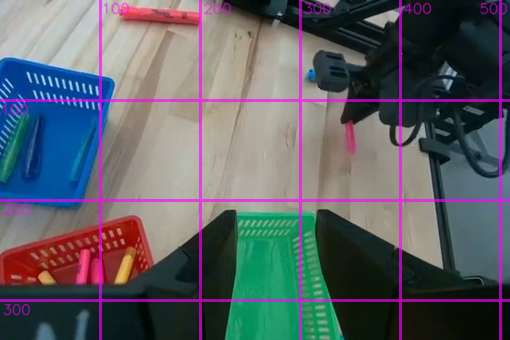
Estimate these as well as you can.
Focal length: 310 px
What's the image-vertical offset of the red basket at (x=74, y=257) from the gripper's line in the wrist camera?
You need 12.2 centimeters down.
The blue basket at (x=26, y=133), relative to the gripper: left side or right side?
Left.
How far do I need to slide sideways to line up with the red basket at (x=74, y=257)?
I'd say 18.2 centimeters left.
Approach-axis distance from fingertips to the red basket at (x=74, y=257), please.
Approximately 15.2 centimeters.
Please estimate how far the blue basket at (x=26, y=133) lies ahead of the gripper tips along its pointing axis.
Something like 24.3 centimeters.
